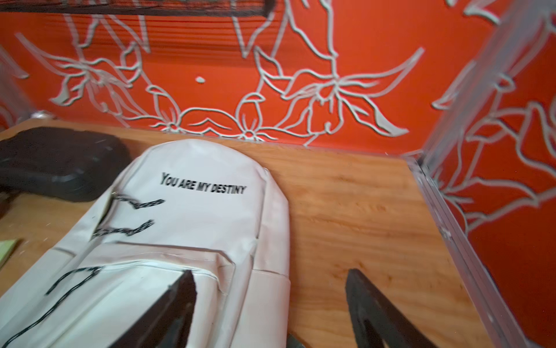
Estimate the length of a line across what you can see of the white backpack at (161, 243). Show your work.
Real size ≈ 34.1 cm
Edge pixels: (57, 243), (289, 243)
Size in pixels = 289 - 57 = 232 px
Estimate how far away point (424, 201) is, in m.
0.380
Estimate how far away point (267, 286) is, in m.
0.234
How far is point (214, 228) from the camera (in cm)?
31.4
